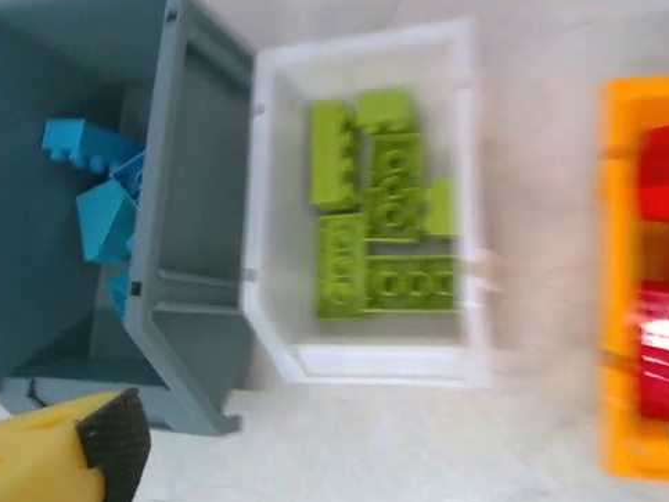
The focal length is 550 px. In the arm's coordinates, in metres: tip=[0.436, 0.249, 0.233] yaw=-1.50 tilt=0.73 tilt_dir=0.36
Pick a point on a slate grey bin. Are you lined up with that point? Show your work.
Slate grey bin: at (118, 50)
Where the gripper would land, going straight down: (511, 363)
Offset right in the image ≈ -0.238 m
Offset up in the image ≈ 0.200 m
Image right, in the arm's axes = (cos(yaw), sin(yaw)) = (cos(-1.50), sin(-1.50)) = (0.071, -0.997)
Image up, in the arm's axes = (-sin(yaw), cos(yaw)) = (0.997, 0.071)
Move = offset right × image right + offset up × image up = -0.238 × (0.071, -0.997) + 0.200 × (0.997, 0.071) = (0.183, 0.251) m
Goal = tip + move = (0.436, 0.249) + (0.183, 0.251) = (0.619, 0.500) m
Length of the move = √(0.183² + 0.251²) = 0.311 m
Lined up (within 0.02 m)? 0.311 ≥ 0.02, so no
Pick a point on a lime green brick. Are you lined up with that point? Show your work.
Lime green brick: at (340, 235)
Where the gripper would land, going straight down: (511, 363)
Offset right in the image ≈ -0.098 m
Offset up in the image ≈ 0.076 m
Image right, in the arm's axes = (cos(yaw), sin(yaw)) = (cos(-1.50), sin(-1.50)) = (0.071, -0.997)
Image up, in the arm's axes = (-sin(yaw), cos(yaw)) = (0.997, 0.071)
Move = offset right × image right + offset up × image up = -0.098 × (0.071, -0.997) + 0.076 × (0.997, 0.071) = (0.069, 0.103) m
Goal = tip + move = (0.436, 0.249) + (0.069, 0.103) = (0.505, 0.352) m
Length of the move = √(0.069² + 0.103²) = 0.124 m
Lined up (within 0.02 m)? 0.124 ≥ 0.02, so no
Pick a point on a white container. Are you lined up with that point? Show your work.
White container: at (428, 350)
Where the gripper would land, going straight down: (511, 363)
Offset right in the image ≈ -0.037 m
Offset up in the image ≈ 0.009 m
Image right, in the arm's axes = (cos(yaw), sin(yaw)) = (cos(-1.50), sin(-1.50)) = (0.071, -0.997)
Image up, in the arm's axes = (-sin(yaw), cos(yaw)) = (0.997, 0.071)
Move = offset right × image right + offset up × image up = -0.037 × (0.071, -0.997) + 0.009 × (0.997, 0.071) = (0.006, 0.038) m
Goal = tip + move = (0.436, 0.249) + (0.006, 0.038) = (0.442, 0.287) m
Length of the move = √(0.006² + 0.038²) = 0.038 m
Lined up (within 0.02 m)? 0.038 ≥ 0.02, so no
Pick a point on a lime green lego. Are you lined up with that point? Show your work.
Lime green lego: at (333, 124)
Where the gripper would land, going straight down: (511, 363)
Offset right in the image ≈ -0.095 m
Offset up in the image ≈ 0.140 m
Image right, in the arm's axes = (cos(yaw), sin(yaw)) = (cos(-1.50), sin(-1.50)) = (0.071, -0.997)
Image up, in the arm's axes = (-sin(yaw), cos(yaw)) = (0.997, 0.071)
Move = offset right × image right + offset up × image up = -0.095 × (0.071, -0.997) + 0.140 × (0.997, 0.071) = (0.133, 0.105) m
Goal = tip + move = (0.436, 0.249) + (0.133, 0.105) = (0.569, 0.354) m
Length of the move = √(0.133² + 0.105²) = 0.169 m
Lined up (within 0.02 m)? 0.169 ≥ 0.02, so no
